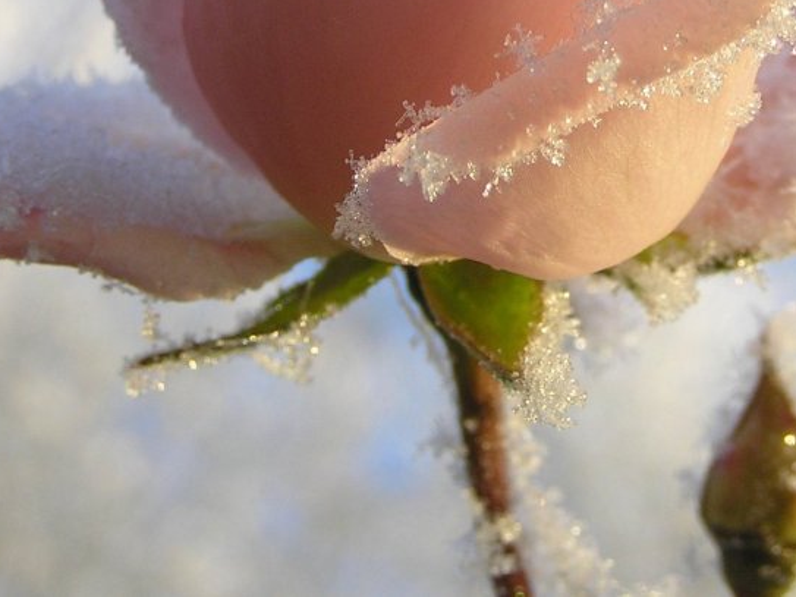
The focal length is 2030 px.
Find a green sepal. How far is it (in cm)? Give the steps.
Pixel: (283, 310)
Opposite edges: (128, 368), (392, 266)
Size in pixels = sqrt((392 - 128)^2 + (368 - 266)^2) = 283 px
Real size ≈ 2.0 cm
Depth = focal length * real size / size in pixels = 2030 * 2.0 / 283 = 14.3 cm
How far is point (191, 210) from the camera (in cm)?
14.4
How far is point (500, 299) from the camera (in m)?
0.132
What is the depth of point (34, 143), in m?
0.143
